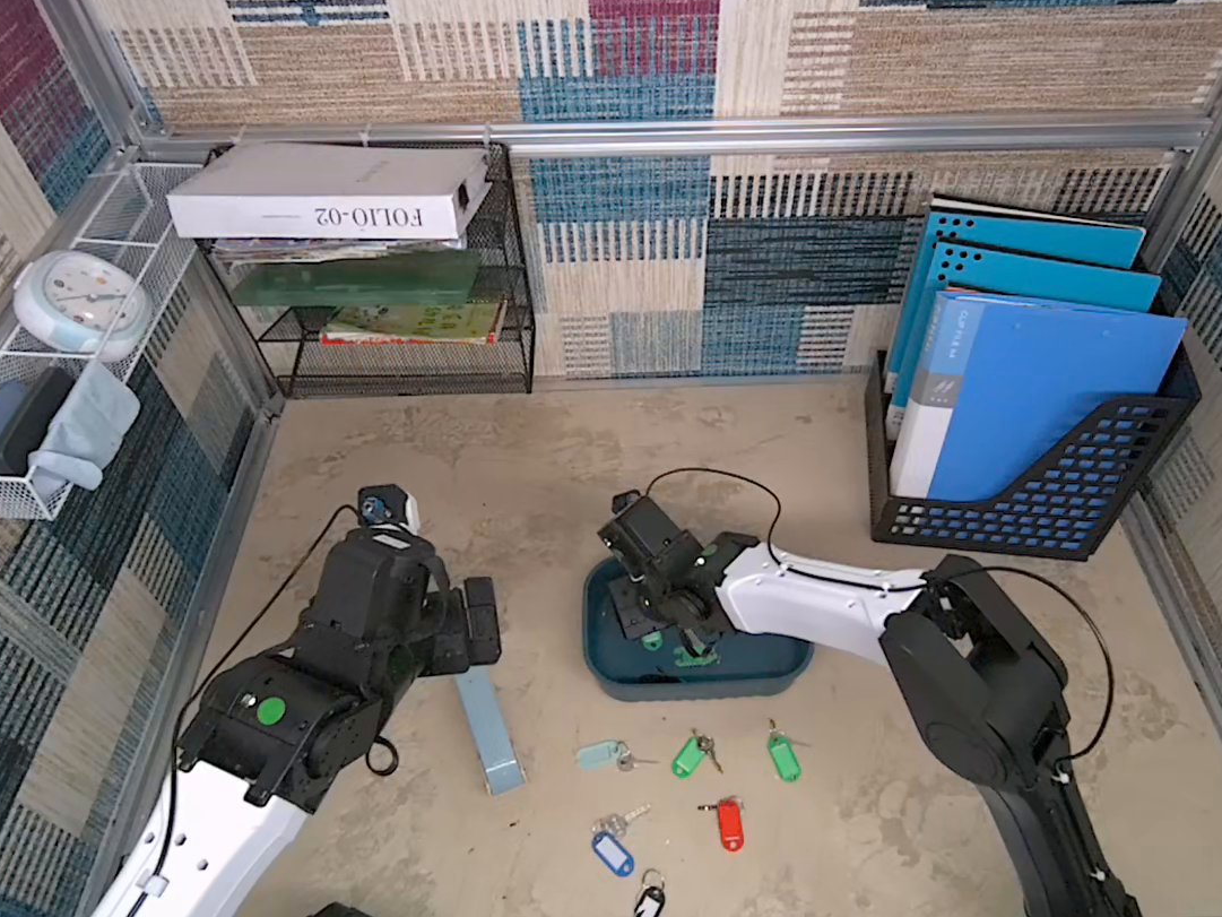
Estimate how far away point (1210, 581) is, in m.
1.019
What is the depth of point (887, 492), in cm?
100.9
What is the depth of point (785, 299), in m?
1.170
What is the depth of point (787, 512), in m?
1.092
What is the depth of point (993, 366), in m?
0.911
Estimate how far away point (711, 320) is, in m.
1.195
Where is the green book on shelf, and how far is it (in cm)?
(429, 276), 103.4 cm
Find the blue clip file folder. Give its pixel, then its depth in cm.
(1006, 381), 89.1 cm
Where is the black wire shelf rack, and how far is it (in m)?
(329, 317), 1.033 m
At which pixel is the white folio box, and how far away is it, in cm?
(361, 188), 83.2 cm
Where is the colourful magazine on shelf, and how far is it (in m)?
(423, 321), 1.022 m
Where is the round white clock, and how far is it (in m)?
(81, 301), 0.763 m
